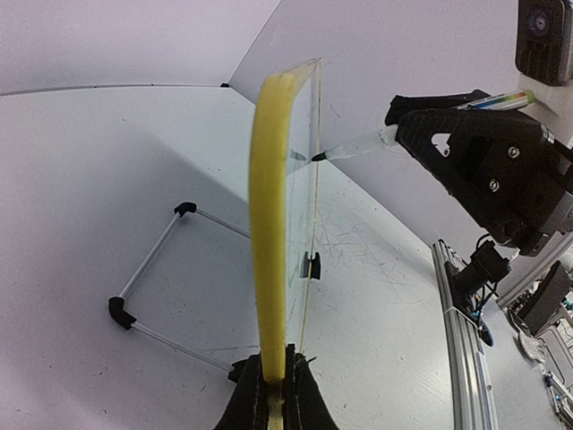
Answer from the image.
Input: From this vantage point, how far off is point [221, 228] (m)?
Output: Around 0.337 m.
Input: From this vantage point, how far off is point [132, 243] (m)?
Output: Around 0.249 m.
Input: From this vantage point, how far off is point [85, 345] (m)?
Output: Around 0.161 m.
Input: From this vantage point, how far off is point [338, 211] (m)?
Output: Around 0.566 m.
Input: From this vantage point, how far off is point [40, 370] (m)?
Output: Around 0.129 m.
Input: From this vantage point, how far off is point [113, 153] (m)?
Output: Around 0.323 m.
